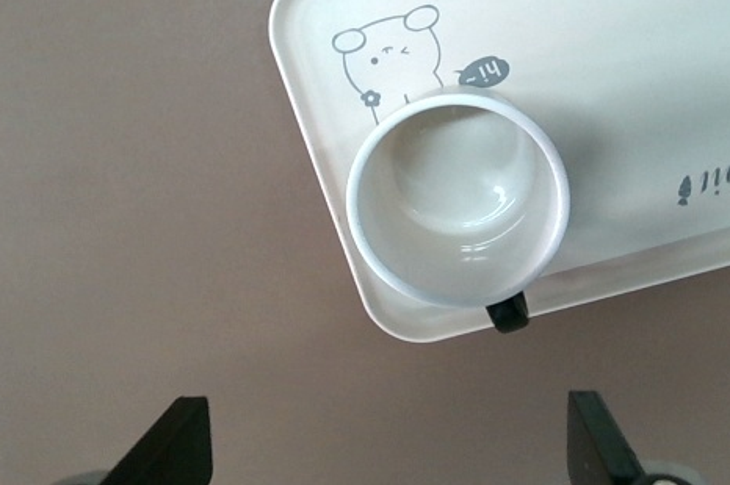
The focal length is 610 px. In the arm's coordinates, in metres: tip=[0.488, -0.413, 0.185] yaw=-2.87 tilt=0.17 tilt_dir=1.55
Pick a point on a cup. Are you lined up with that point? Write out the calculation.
Cup: at (459, 186)
Spot straight below the gripper: (428, 206)
Error right in the image ≈ 0.018 m
Error up in the image ≈ 0.011 m
Image right, in the arm's axes = (cos(yaw), sin(yaw)) = (cos(-2.87), sin(-2.87)) = (-0.963, -0.268)
Image up, in the arm's axes = (-sin(yaw), cos(yaw)) = (0.268, -0.963)
Move = error right * image right + error up * image up = 0.018 * (-0.963, -0.268) + 0.011 * (0.268, -0.963) = (-0.014, -0.015) m
Target = tip + move = (0.488, -0.413) + (-0.014, -0.015) = (0.474, -0.428) m
Length of the move = sqrt((-0.014)^2 + (-0.015)^2) = 0.021 m
Lined up (within 0.02 m)? 0.021 >= 0.02, so no
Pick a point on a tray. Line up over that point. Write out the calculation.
Tray: at (674, 3)
Spot straight below the gripper: (428, 206)
Error right in the image ≈ 0.131 m
Error up in the image ≈ 0.108 m
Image right, in the arm's axes = (cos(yaw), sin(yaw)) = (cos(-2.87), sin(-2.87)) = (-0.963, -0.268)
Image up, in the arm's axes = (-sin(yaw), cos(yaw)) = (0.268, -0.963)
Move = error right * image right + error up * image up = 0.131 * (-0.963, -0.268) + 0.108 * (0.268, -0.963) = (-0.097, -0.139) m
Target = tip + move = (0.488, -0.413) + (-0.097, -0.139) = (0.391, -0.552) m
Length of the move = sqrt((-0.097)^2 + (-0.139)^2) = 0.169 m
Lined up to begin with (within 0.02 m)? 0.169 >= 0.02, so no
